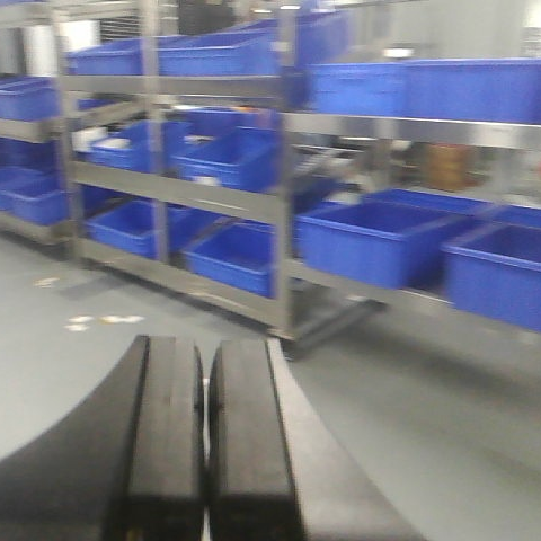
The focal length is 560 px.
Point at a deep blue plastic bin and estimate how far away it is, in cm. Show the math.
Position in the image: (345, 89)
Opposite edges: (312, 90), (405, 90)
Size in the image = 405 − 312 = 93 px
Real size ≈ 28.9 cm
Distance = focal length × real size ÷ size in the image = 560 × 28.9 ÷ 93 = 174.0 cm
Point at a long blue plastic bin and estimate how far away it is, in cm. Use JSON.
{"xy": [505, 269], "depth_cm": 136.3}
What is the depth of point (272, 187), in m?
2.057
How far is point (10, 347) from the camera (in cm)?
208.0
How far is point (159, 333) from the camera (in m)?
2.156
